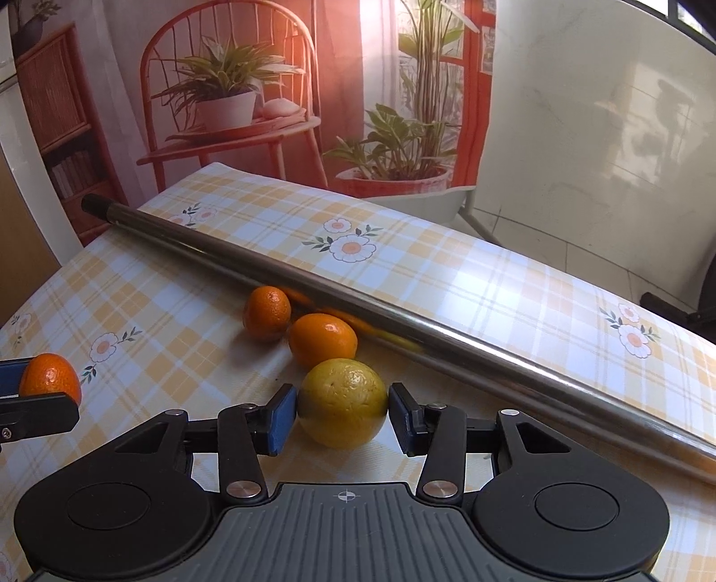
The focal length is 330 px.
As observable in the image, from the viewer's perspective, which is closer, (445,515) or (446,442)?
(445,515)

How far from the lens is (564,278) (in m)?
0.264

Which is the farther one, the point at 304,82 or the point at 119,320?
the point at 304,82

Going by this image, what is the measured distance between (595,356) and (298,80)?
777 mm

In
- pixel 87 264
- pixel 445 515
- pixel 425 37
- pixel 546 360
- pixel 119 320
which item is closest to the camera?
pixel 445 515

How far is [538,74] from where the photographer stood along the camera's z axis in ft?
2.373

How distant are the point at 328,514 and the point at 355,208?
329mm

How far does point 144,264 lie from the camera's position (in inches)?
11.59

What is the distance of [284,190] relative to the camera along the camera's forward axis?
383 millimetres

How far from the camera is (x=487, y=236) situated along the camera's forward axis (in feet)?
3.454

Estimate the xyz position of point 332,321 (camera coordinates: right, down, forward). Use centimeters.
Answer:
(-0.6, 0.5, 19.3)

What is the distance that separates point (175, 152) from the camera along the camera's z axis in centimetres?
68.0

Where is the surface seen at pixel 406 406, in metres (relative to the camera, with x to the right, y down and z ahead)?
(0.022, 0.032, 0.110)

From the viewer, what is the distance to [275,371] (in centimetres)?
20.8

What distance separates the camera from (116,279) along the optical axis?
0.283 m

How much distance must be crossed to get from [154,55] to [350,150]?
565mm

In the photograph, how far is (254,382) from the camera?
20.4cm

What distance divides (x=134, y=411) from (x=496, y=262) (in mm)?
316

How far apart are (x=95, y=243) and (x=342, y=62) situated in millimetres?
656

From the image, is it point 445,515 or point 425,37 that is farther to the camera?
point 425,37

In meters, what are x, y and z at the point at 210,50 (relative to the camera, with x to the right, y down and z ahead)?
(-0.290, -0.578, 0.522)

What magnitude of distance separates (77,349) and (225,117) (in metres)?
0.651

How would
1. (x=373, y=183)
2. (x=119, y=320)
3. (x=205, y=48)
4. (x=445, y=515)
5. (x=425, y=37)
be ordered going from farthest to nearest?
(x=373, y=183), (x=425, y=37), (x=205, y=48), (x=119, y=320), (x=445, y=515)
